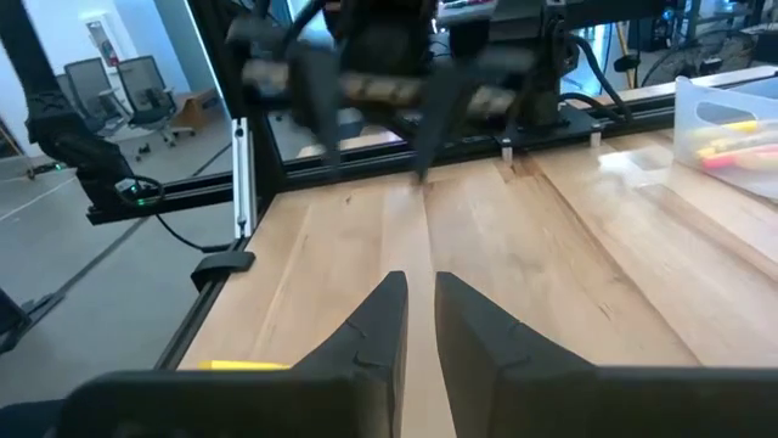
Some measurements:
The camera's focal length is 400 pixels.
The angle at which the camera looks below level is 30 degrees.
